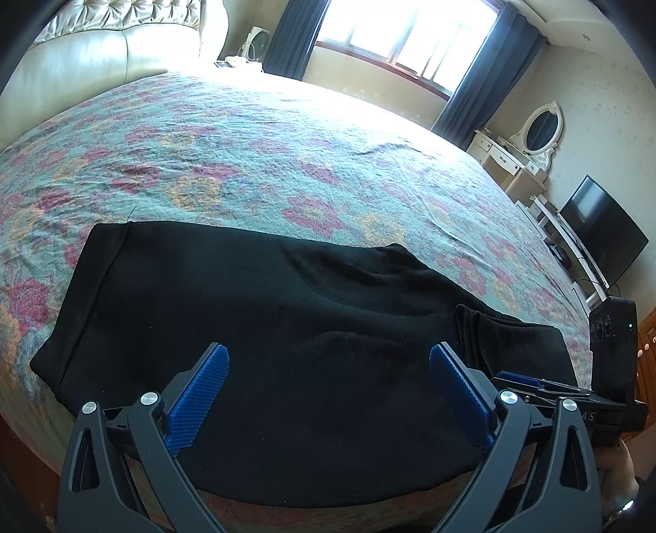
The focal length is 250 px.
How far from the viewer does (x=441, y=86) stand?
2.383 m

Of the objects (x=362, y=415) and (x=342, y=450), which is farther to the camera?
(x=362, y=415)

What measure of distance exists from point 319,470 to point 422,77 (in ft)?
11.997

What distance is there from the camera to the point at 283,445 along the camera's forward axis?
0.114 meters

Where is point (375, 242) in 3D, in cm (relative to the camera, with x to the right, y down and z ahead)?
(5.6, -3.6, 29.5)

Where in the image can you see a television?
(602,229)

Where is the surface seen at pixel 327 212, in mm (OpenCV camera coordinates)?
(-1, -74, 305)

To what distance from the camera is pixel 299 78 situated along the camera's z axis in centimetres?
227.5

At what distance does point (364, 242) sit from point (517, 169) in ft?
8.194

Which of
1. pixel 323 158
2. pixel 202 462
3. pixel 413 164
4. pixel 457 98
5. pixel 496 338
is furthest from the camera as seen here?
pixel 457 98

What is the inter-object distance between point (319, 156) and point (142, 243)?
353mm

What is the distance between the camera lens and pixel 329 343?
169mm

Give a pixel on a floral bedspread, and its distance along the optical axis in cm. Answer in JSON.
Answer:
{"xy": [288, 165], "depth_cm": 36.3}

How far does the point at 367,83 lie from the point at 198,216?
3229mm

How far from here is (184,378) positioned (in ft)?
0.244

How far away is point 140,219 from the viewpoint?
0.650 ft

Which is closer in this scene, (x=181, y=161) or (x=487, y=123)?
(x=181, y=161)

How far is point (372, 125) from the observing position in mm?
767

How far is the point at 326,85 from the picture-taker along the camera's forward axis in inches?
96.57

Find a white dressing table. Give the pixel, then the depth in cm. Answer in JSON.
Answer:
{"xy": [508, 159], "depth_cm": 188.5}
